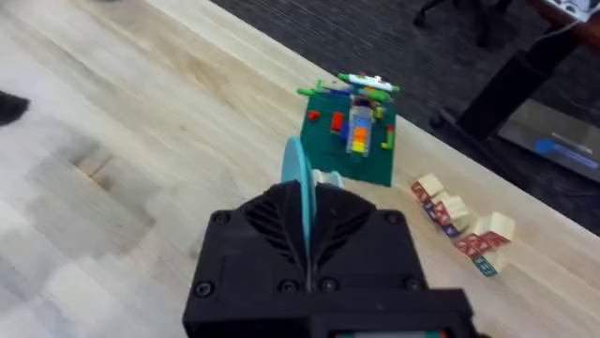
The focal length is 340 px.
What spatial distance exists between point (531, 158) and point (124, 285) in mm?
1864

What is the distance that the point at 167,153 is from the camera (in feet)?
1.754

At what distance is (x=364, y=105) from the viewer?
0.526m

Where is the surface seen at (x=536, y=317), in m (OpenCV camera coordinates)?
(0.328, 0.217, 0.483)

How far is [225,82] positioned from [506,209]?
52.3 centimetres

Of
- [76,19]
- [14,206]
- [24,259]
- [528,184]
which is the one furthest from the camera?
[528,184]

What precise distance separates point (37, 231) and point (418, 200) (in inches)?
21.52

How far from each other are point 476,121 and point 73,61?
1.496 m

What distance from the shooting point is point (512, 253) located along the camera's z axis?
1.717 ft

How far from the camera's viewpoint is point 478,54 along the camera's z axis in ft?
6.624

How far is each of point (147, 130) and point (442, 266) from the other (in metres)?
0.499

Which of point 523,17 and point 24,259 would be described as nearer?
point 24,259

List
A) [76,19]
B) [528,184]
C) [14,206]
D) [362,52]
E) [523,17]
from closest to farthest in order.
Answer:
[14,206] < [76,19] < [528,184] < [362,52] < [523,17]

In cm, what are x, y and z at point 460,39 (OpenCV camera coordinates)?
(94.4, -74.8, 206.5)

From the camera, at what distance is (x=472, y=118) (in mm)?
1533

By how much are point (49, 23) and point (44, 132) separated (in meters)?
0.247

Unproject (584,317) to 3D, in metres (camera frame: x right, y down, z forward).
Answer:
(0.401, 0.220, 0.491)

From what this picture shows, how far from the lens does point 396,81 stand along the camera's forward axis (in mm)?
1846

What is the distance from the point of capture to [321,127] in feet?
1.927

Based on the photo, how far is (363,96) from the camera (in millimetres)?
512

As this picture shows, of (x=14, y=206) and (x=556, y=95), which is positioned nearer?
(x=14, y=206)

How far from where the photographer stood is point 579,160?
1.616 m

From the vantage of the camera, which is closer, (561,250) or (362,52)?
(561,250)
